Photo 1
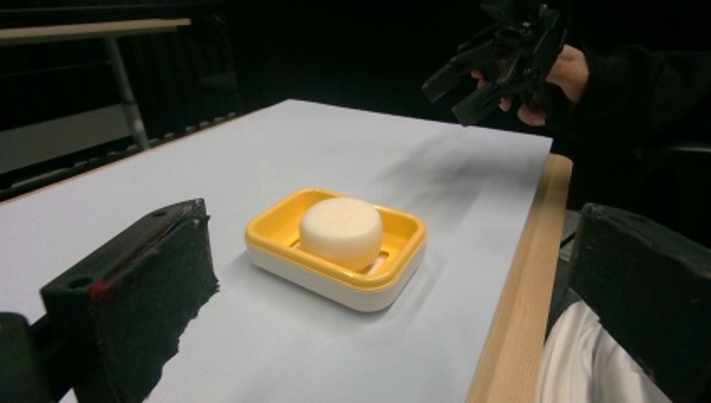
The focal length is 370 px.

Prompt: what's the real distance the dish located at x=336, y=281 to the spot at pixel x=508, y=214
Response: 21.2 cm.

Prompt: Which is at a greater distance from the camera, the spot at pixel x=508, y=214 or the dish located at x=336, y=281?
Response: The spot at pixel x=508, y=214.

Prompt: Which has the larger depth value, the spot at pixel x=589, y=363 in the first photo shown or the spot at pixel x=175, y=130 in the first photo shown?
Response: The spot at pixel x=175, y=130 in the first photo shown.

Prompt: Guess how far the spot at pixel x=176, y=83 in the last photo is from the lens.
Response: 223.9 cm.

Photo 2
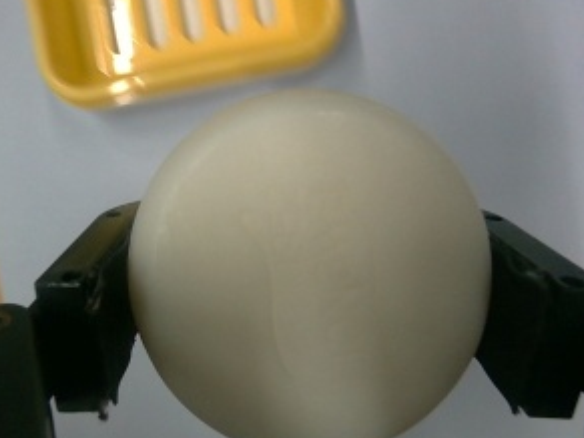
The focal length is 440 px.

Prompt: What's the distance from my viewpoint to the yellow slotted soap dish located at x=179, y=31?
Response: 20.0 cm.

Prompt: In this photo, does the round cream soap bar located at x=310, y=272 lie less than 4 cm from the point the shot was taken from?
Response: Nope.

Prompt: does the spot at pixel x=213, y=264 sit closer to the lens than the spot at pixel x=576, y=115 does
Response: Yep.

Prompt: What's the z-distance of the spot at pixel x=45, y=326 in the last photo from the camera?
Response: 6.5 cm.

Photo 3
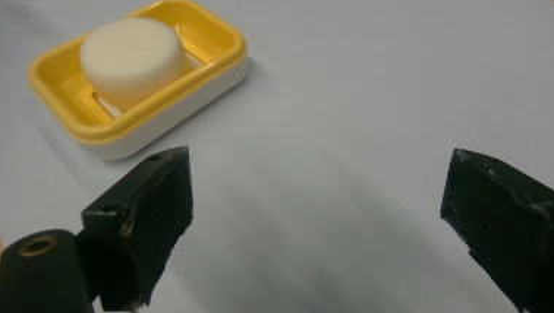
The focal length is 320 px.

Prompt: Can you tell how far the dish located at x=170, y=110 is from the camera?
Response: 20.5 cm.

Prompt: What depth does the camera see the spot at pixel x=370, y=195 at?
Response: 20.2 cm.

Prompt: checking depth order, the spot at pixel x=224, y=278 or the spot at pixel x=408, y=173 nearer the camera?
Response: The spot at pixel x=224, y=278.

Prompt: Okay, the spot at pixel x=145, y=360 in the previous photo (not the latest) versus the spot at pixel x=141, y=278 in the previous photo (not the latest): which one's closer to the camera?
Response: The spot at pixel x=141, y=278 in the previous photo (not the latest).

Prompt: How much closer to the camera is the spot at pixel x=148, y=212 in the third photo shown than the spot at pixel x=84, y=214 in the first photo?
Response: 31.5 cm.

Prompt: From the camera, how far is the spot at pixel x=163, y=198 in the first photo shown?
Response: 40.9 cm.

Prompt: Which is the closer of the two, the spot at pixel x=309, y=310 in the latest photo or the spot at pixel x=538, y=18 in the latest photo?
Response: The spot at pixel x=309, y=310 in the latest photo.

